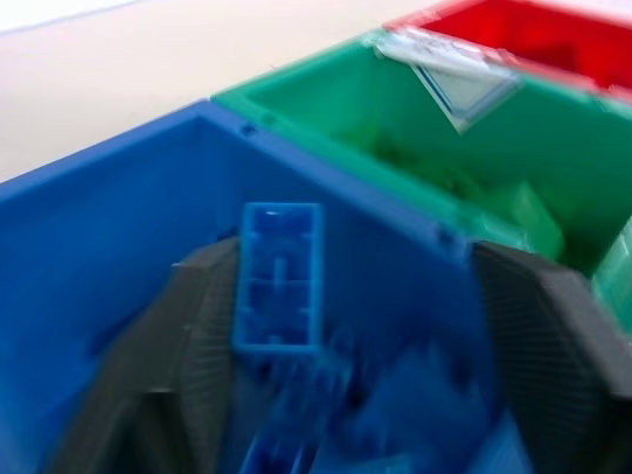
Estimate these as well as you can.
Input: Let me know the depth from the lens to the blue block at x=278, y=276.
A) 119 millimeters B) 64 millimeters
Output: A
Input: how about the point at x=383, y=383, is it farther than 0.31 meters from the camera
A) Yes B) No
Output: B
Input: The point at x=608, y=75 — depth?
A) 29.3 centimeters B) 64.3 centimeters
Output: A
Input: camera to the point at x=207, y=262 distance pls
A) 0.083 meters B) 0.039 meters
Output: A
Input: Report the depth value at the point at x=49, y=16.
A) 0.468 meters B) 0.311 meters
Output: A
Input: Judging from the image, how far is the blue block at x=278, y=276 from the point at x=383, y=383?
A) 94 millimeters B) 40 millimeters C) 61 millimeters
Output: C
